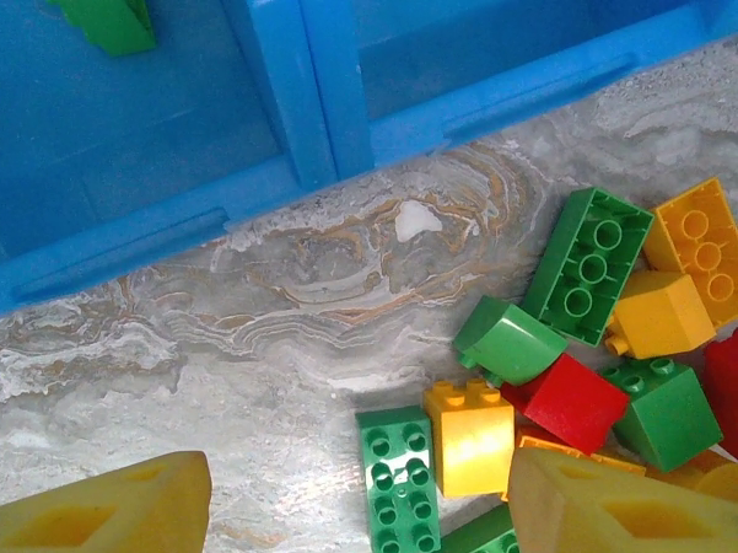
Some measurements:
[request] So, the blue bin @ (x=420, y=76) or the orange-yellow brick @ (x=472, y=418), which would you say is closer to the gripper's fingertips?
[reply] orange-yellow brick
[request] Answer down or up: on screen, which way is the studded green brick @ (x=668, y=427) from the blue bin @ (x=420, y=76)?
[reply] down
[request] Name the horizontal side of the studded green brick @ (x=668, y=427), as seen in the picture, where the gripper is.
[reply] left
